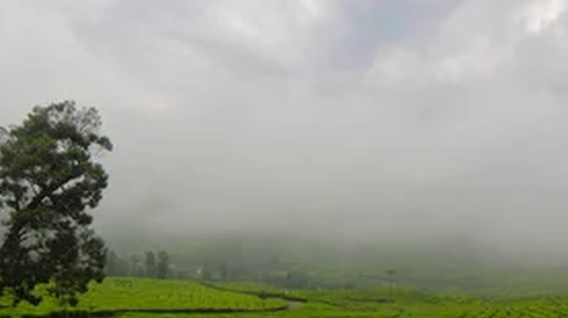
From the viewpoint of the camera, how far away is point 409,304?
73.1 meters

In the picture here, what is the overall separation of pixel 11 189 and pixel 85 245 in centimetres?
351

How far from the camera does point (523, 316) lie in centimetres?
4088

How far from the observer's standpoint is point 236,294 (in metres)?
72.3

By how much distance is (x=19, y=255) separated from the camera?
2126 centimetres

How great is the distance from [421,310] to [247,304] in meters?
17.8

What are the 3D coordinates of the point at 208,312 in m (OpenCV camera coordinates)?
(-5.76, 11.77, 41.54)

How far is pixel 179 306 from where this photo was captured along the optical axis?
4305cm

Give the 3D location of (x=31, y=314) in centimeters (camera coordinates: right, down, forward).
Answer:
(-1166, 727, 2541)

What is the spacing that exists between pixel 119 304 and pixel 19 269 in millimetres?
18889

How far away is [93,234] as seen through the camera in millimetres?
22644

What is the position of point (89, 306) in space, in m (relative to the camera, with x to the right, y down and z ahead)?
(-12.24, 9.36, 34.51)

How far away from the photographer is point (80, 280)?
73.3ft

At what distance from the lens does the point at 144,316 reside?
27.3 meters

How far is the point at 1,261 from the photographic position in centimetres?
2091

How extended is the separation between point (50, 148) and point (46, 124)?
144 centimetres
